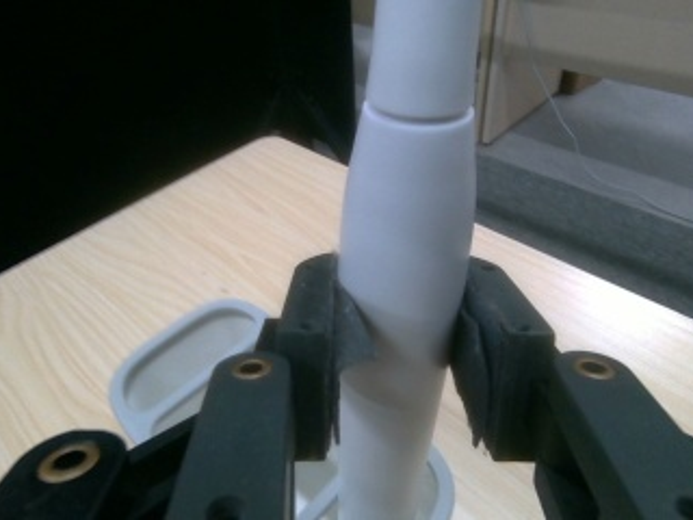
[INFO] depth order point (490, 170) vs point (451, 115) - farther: point (490, 170)
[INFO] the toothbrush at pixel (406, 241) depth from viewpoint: 8.2 centimeters
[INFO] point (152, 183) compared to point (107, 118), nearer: point (107, 118)
